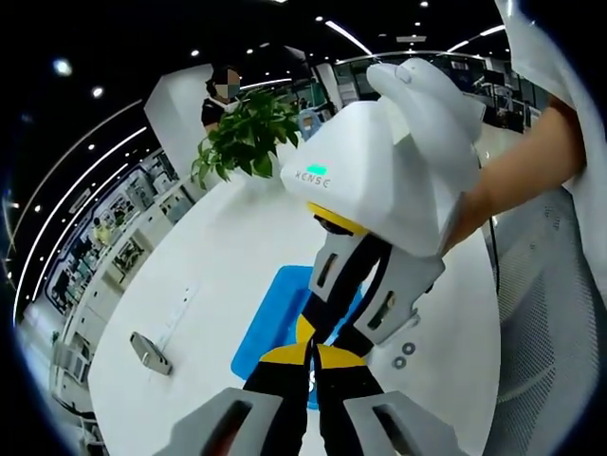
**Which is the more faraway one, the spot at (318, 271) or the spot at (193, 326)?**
the spot at (193, 326)

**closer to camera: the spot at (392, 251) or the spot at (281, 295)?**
the spot at (392, 251)

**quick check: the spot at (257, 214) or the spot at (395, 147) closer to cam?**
the spot at (395, 147)

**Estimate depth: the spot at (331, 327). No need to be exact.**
approx. 14 cm

